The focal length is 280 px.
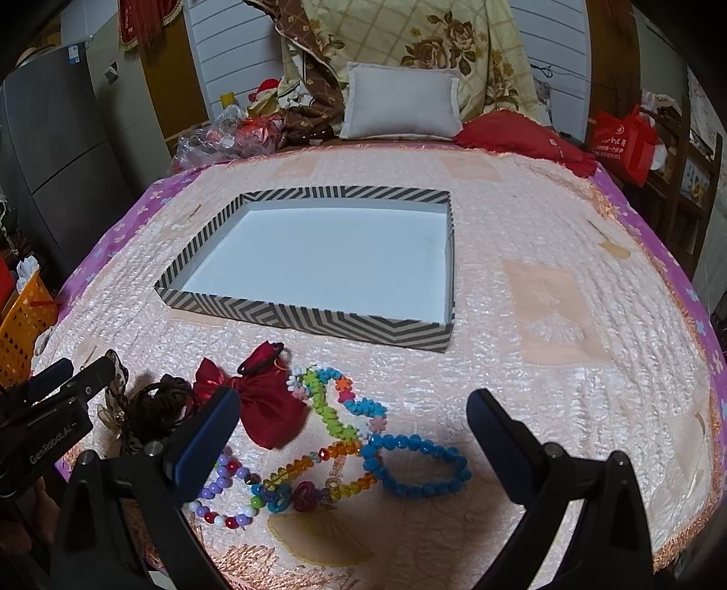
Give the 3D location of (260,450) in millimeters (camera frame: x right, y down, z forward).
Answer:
(-68, 105, 182)

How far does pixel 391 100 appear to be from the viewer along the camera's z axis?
732mm

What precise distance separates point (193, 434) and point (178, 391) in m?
0.174

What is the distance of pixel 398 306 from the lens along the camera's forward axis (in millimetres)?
256

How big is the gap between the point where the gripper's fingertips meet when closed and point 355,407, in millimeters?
73

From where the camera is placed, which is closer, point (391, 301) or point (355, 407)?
point (355, 407)

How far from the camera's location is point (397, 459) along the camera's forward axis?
16.9 centimetres

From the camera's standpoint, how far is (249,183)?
540mm

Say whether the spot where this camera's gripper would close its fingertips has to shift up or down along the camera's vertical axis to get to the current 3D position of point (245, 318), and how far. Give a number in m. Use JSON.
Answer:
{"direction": "up", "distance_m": 0.028}

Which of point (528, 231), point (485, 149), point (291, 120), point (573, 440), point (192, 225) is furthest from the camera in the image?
point (291, 120)

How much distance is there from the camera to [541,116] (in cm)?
64.4

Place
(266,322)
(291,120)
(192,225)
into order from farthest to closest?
1. (291,120)
2. (192,225)
3. (266,322)

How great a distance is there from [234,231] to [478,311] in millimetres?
360

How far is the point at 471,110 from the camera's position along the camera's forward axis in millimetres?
747

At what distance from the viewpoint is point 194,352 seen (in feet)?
0.821

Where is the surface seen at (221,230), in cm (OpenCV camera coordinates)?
(-19.7, -12.2, 38.0)

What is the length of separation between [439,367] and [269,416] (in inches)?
5.32

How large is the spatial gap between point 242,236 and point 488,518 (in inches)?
16.97

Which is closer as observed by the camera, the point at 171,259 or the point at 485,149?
the point at 171,259

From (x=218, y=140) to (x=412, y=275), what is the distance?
38.74 inches

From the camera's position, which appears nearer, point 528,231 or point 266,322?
point 266,322

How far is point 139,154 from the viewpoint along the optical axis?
3.660 ft

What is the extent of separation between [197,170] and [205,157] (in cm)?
7.8

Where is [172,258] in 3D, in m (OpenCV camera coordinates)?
(-0.293, -0.086, 0.385)

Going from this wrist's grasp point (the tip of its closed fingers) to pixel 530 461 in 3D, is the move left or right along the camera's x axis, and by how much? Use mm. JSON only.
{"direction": "right", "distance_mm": 50}

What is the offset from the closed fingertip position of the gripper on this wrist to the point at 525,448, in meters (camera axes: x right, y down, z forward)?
(0.051, 0.005, -0.066)

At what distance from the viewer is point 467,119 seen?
77.4 cm
